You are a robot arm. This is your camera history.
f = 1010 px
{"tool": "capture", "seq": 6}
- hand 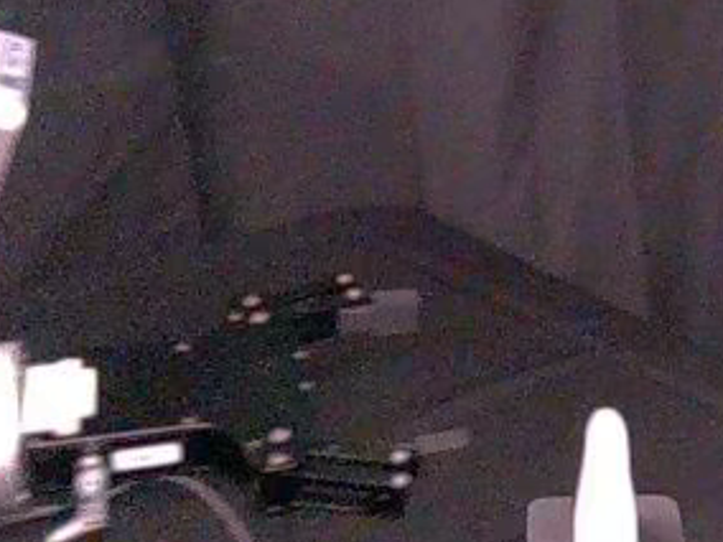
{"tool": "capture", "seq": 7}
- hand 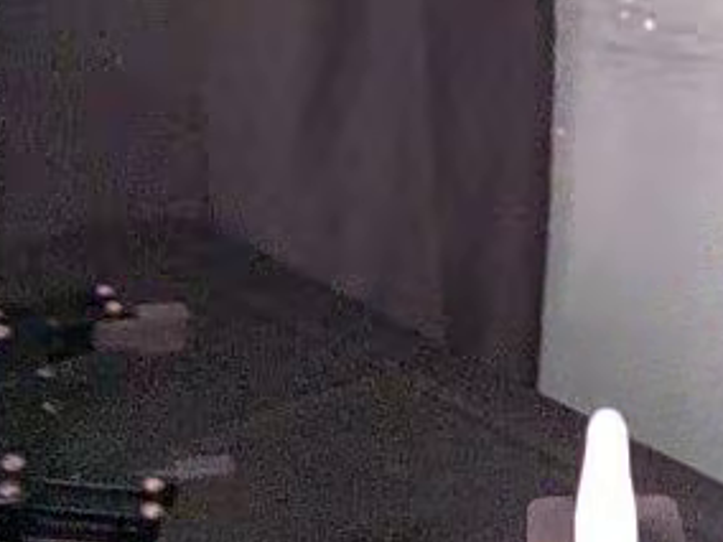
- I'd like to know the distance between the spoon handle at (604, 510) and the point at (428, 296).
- About 0.84 m.
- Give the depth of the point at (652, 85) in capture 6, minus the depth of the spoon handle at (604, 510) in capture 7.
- 0.74 m.
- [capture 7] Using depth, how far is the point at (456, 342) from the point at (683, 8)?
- About 0.39 m.
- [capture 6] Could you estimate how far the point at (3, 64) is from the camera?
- About 0.29 m.
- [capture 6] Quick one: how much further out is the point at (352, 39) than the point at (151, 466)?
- About 0.47 m.
